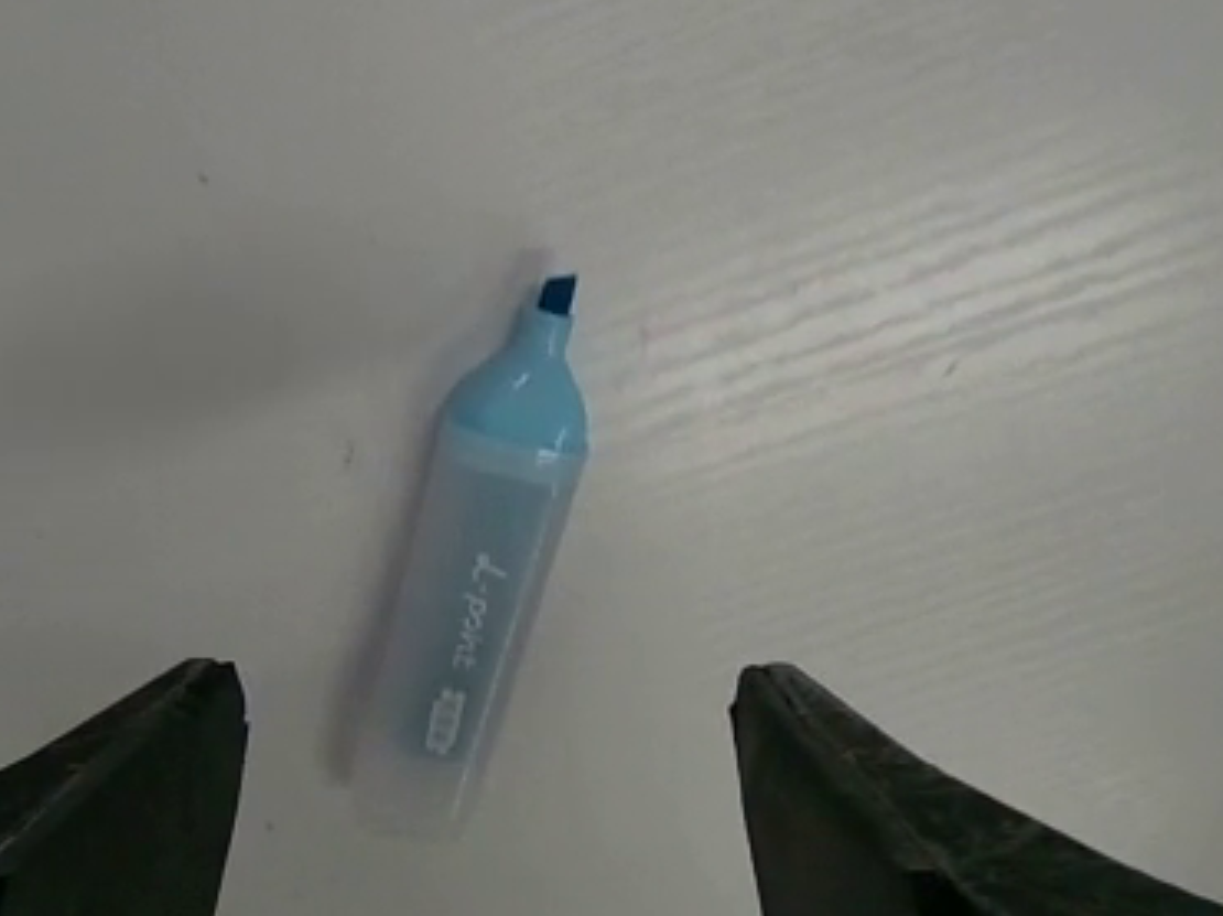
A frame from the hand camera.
Question: Is the light-blue stick more than 1.1cm wide, edge to edge?
Answer: Yes.

Question: What is the distance between the light-blue stick at [477, 580] and the white table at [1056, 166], measured point to point? I need it in centimetres. Leave out the unit.
Answer: 11.1

Question: How far away from the viewer does the white table sit? I need it in centimetres. Leave out the unit.
Answer: 20.0

